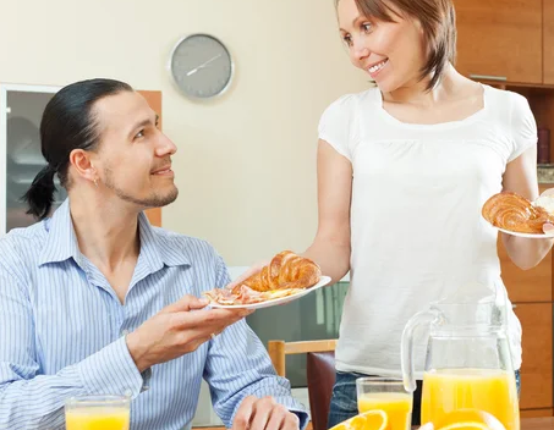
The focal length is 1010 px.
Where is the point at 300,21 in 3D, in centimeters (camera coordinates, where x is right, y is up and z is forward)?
(10, 85, 445)

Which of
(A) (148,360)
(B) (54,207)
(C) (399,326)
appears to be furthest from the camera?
(B) (54,207)

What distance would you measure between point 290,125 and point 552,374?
1.57 metres

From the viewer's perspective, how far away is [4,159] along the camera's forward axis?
11.6ft

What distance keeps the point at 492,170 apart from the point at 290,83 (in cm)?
264

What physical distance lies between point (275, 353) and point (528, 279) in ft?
7.32

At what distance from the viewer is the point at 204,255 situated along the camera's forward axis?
6.53 ft

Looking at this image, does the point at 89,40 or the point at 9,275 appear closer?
the point at 9,275

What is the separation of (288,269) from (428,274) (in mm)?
312

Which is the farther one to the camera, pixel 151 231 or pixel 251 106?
pixel 251 106

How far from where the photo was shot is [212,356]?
6.09 ft

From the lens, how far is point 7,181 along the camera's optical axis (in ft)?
11.6

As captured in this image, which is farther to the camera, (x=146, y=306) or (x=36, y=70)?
(x=36, y=70)

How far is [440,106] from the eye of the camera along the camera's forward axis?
194cm

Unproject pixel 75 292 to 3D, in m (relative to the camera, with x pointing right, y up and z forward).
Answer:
(-0.36, -0.14, 1.81)

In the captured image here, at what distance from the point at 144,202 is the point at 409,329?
798mm

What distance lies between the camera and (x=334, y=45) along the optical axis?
4521 millimetres

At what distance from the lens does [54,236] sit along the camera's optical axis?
1833 millimetres

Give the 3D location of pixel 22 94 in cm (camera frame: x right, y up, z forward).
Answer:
(-90, 43, 358)

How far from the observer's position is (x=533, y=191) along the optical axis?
198cm

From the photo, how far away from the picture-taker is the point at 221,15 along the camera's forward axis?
14.2 ft

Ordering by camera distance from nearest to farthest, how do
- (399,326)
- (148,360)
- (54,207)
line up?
(148,360), (399,326), (54,207)

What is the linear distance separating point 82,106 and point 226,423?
0.68 meters
